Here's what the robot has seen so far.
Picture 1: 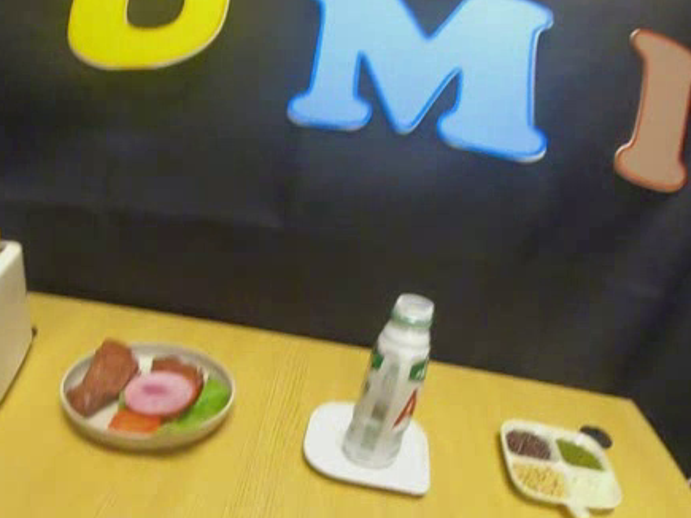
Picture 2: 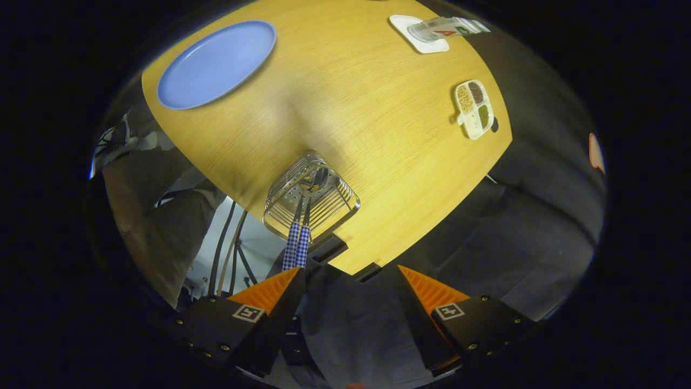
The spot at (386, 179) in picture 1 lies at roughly 71.9 centimeters from the camera.
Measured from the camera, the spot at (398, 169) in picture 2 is 32.5 centimeters away.
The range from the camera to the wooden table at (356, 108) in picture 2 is 24.5 centimeters.
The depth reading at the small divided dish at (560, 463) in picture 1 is 54.2 centimeters.
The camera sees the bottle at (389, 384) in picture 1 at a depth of 47.7 centimeters.
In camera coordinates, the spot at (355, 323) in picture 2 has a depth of 56.1 centimeters.
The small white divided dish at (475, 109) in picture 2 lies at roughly 27.6 centimeters from the camera.
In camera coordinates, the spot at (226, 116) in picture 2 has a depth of 18.8 centimeters.
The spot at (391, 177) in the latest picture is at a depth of 33.1 centimeters.
